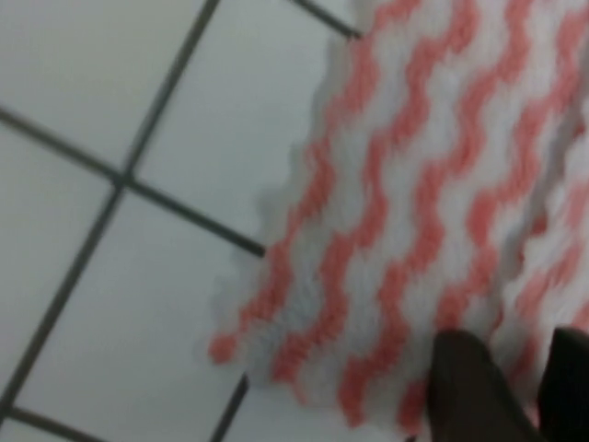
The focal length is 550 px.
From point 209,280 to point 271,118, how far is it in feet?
0.118

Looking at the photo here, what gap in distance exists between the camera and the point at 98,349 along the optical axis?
0.111 metres

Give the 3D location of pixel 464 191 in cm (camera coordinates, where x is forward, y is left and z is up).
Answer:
(12.0, -3.7, 0.8)

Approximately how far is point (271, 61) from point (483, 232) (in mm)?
58

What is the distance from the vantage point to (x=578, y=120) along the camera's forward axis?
0.410ft

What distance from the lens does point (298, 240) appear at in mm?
116

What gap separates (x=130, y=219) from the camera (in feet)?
0.365

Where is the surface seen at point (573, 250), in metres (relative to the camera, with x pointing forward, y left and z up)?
(0.125, -0.063, -0.005)

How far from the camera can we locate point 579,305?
0.126 meters

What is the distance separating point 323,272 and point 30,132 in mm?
64

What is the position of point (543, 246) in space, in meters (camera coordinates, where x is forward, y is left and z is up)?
(0.124, -0.056, -0.004)

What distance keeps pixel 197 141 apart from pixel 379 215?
0.041 metres

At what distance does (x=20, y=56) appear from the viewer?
0.107m

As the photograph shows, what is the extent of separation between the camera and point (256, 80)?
115 mm

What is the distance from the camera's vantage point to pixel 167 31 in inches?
4.41

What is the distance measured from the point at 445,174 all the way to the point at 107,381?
0.082 metres

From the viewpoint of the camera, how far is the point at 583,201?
12.5cm

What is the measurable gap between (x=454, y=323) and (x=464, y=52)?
58mm
